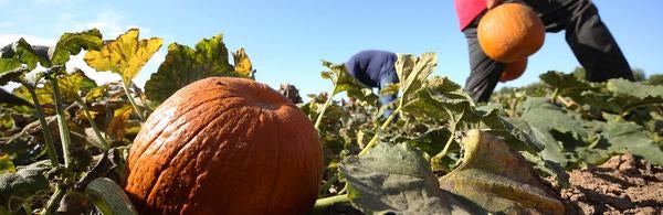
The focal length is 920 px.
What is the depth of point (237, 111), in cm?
124.0
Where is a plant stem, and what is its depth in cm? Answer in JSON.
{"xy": [62, 126], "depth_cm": 134.9}
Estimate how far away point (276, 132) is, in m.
1.228
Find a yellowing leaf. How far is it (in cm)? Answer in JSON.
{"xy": [124, 54], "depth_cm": 152.1}
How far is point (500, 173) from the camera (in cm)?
123.8
